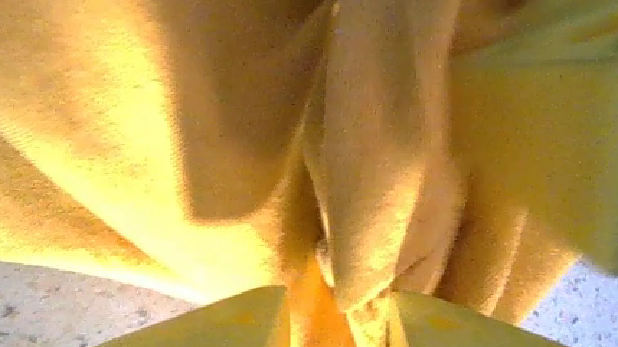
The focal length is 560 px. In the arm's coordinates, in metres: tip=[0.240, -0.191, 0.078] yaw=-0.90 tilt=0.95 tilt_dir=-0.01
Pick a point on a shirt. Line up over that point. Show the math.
Shirt: at (375, 160)
Going straight down, the gripper lands at: (329, 318)
Gap right in the image ~ 0.002 m
Gap up in the image ~ 0.027 m
Image right, in the arm's axes = (cos(yaw), sin(yaw)) = (cos(-0.90), sin(-0.90)) = (0.622, -0.783)
Image up, in the arm's axes = (-sin(yaw), cos(yaw)) = (0.783, 0.622)
Move = gap right * image right + gap up * image up = 0.002 * (0.622, -0.783) + 0.027 * (0.783, 0.622) = (0.022, 0.015) m
Goal = tip + move = (0.240, -0.191) + (0.022, 0.015) = (0.262, -0.176) m
Length of the move = sqrt(0.022**2 + 0.015**2) = 0.027 m
Already lined up (within 0.02 m)? 0.027 >= 0.02, so no
